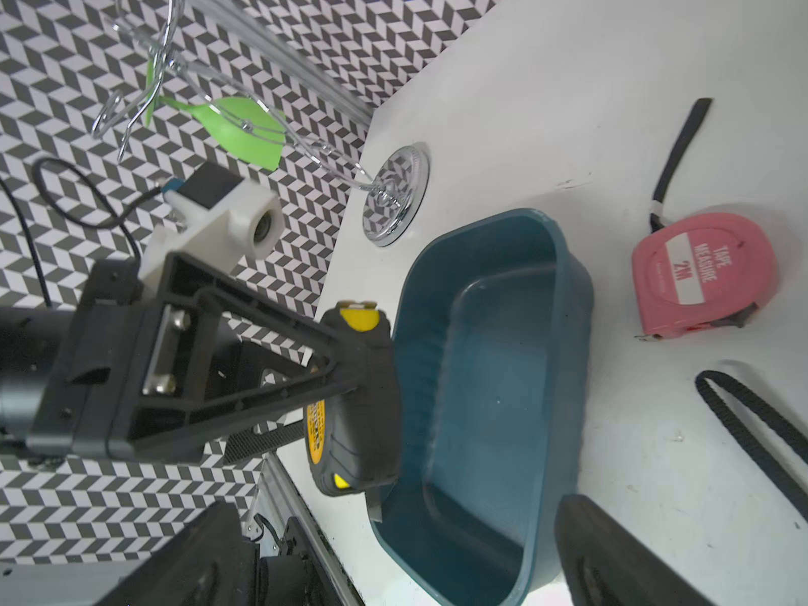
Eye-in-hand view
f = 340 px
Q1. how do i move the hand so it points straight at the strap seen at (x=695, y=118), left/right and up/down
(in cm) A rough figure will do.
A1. 20 cm right, 10 cm up

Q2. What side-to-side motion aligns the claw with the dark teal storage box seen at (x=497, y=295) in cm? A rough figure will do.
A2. 11 cm right

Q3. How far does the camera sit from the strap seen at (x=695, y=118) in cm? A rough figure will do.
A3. 21 cm

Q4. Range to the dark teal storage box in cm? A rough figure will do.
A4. 30 cm

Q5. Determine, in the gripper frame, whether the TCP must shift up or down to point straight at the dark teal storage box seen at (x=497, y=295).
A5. down

